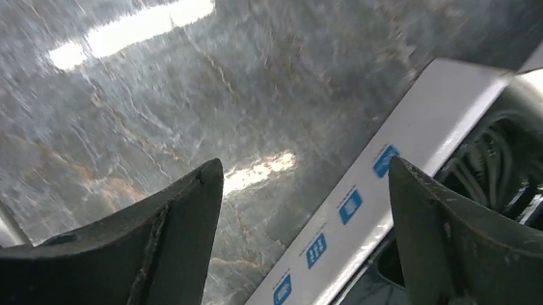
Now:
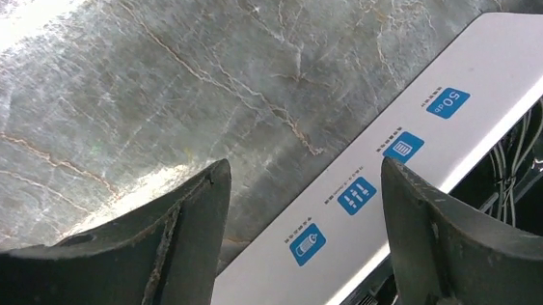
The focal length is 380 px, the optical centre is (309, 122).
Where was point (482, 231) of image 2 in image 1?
on the gripper
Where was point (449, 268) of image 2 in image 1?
on the gripper
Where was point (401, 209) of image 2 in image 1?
on the gripper
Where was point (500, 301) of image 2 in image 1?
on the gripper
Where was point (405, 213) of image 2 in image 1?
on the gripper
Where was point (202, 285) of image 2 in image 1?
on the gripper
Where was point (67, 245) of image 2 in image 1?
on the gripper
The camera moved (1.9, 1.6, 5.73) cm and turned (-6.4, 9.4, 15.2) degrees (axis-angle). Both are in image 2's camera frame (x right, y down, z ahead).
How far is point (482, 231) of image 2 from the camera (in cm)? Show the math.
Match in image 1: it moves with the camera, so can't triangulate
Depth ≈ 8.0 cm
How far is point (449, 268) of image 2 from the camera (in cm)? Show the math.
Match in image 1: it moves with the camera, so can't triangulate
Depth ≈ 7.9 cm
